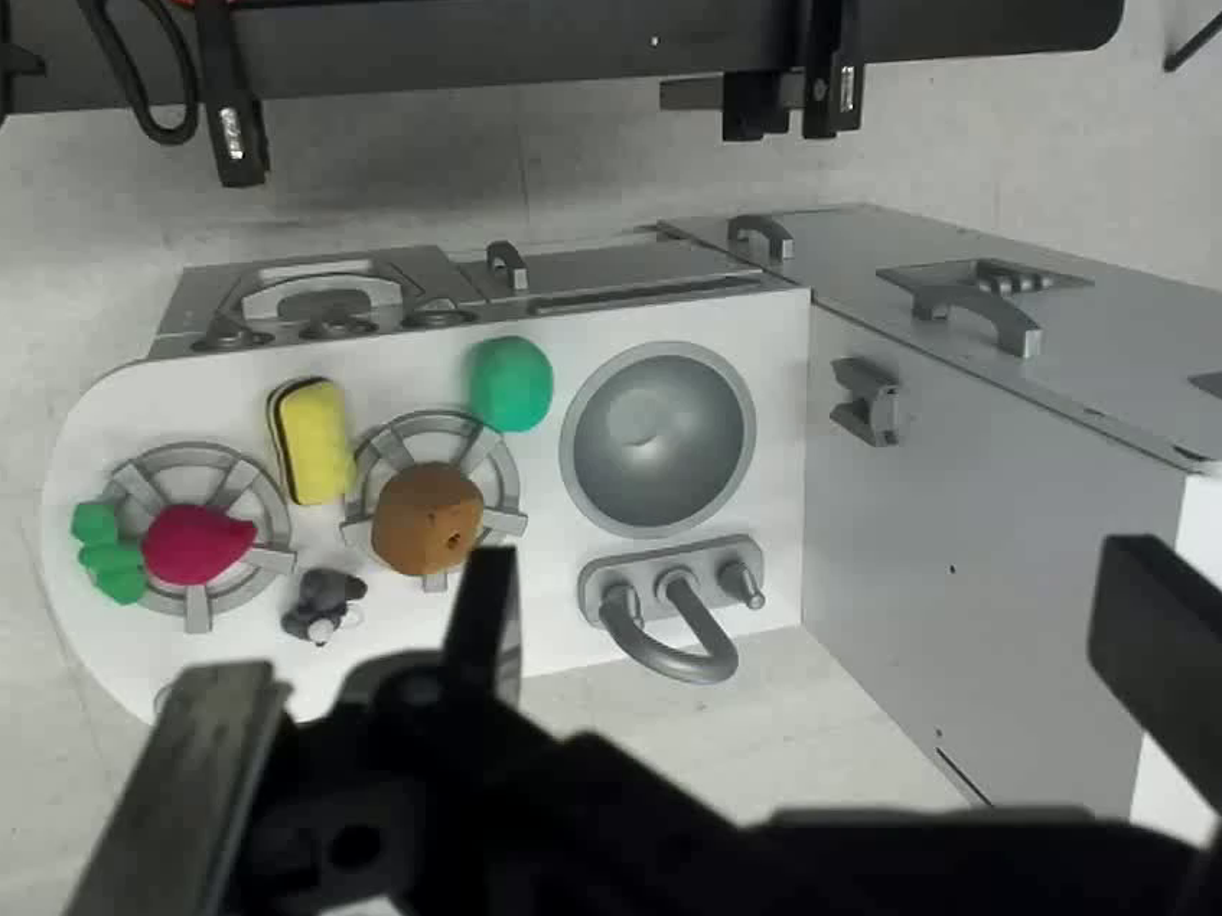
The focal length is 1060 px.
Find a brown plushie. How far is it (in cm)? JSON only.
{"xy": [426, 517], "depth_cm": 75.2}
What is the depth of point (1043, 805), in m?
0.625
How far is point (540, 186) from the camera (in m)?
1.199
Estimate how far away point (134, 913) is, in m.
0.084
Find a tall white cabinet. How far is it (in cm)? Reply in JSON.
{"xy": [968, 530], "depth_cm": 67.4}
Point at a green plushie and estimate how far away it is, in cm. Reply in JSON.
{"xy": [511, 384], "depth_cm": 76.3}
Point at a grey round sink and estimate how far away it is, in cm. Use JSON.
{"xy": [658, 449], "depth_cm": 86.0}
